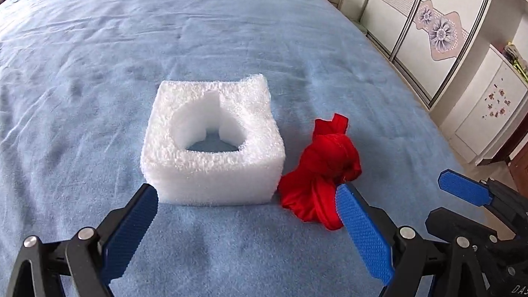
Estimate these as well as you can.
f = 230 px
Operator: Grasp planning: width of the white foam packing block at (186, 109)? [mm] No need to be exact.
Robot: 84 mm
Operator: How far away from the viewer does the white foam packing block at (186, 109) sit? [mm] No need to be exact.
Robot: 152 mm
